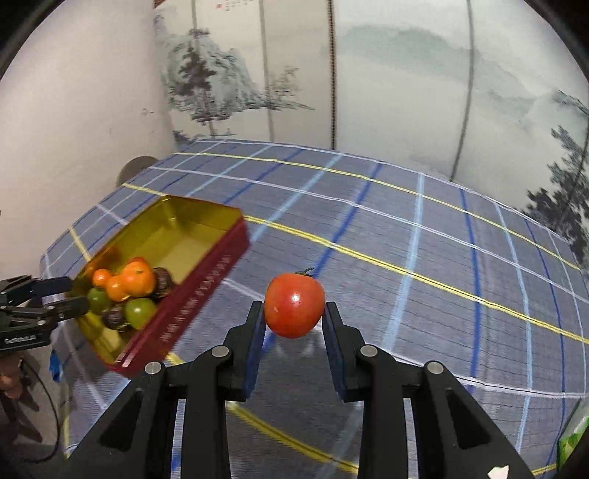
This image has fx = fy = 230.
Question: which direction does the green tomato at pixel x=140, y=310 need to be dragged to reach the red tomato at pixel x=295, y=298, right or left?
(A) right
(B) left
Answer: A

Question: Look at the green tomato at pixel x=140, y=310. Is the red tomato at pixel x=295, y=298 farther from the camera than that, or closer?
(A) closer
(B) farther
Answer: A

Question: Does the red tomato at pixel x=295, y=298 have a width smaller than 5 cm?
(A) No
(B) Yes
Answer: B

